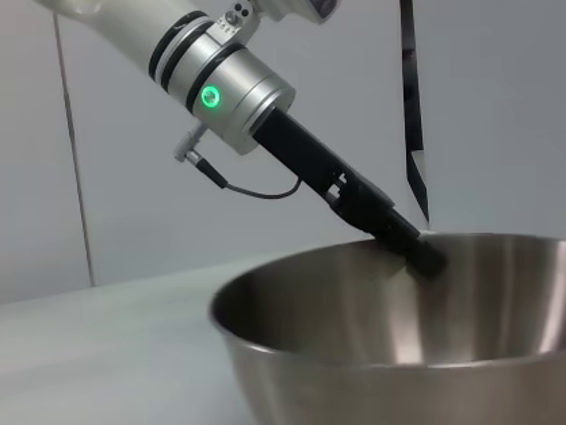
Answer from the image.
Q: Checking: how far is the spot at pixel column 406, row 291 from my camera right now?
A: The picture puts the spot at pixel column 406, row 291 at a depth of 55.2 centimeters.
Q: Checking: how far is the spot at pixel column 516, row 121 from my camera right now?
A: The picture puts the spot at pixel column 516, row 121 at a depth of 87.9 centimeters.
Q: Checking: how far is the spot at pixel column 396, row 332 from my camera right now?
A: The picture puts the spot at pixel column 396, row 332 at a depth of 54.6 centimeters.
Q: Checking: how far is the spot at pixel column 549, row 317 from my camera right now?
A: The picture puts the spot at pixel column 549, row 317 at a depth of 50.0 centimeters.
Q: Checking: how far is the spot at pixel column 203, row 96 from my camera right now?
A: The picture puts the spot at pixel column 203, row 96 at a depth of 55.2 centimeters.
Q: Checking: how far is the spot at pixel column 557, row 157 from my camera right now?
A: The picture puts the spot at pixel column 557, row 157 at a depth of 83.0 centimeters.
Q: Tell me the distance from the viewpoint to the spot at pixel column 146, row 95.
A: The spot at pixel column 146, row 95 appears at a camera distance of 89.8 centimeters.
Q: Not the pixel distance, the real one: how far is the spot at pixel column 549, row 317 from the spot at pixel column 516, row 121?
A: The spot at pixel column 549, row 317 and the spot at pixel column 516, row 121 sit about 41.9 centimeters from each other.
